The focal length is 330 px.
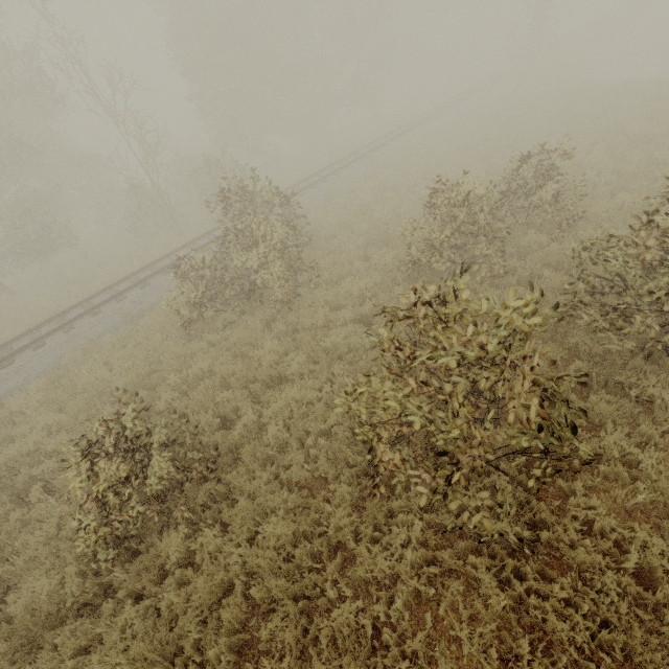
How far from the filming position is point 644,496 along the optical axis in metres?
3.96

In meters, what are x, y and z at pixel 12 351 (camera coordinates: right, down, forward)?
(-11.39, 0.61, 11.81)

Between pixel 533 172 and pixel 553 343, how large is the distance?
4.80m

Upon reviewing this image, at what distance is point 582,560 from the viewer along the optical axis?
153 inches

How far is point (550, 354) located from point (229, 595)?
659 centimetres

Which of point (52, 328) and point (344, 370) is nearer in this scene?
point (344, 370)

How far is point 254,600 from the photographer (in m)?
4.69

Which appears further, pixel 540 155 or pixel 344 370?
pixel 540 155

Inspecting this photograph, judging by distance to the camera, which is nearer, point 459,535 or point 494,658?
point 494,658

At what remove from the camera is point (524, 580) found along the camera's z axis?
4059 millimetres

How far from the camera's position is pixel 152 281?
1411 centimetres

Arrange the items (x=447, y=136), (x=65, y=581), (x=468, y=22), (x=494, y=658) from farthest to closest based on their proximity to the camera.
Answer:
(x=468, y=22) > (x=447, y=136) > (x=65, y=581) > (x=494, y=658)

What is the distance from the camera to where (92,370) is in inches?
407

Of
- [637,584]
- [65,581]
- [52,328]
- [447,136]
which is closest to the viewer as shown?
[637,584]

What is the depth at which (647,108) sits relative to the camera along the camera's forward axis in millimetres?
14203

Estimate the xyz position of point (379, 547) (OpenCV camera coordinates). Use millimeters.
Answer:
(622, 2909, 4574)

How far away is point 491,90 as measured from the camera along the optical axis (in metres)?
27.7

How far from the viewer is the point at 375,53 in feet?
94.3

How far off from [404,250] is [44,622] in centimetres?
1102

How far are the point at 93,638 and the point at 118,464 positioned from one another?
8.10 ft

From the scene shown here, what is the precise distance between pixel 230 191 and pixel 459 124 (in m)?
19.4
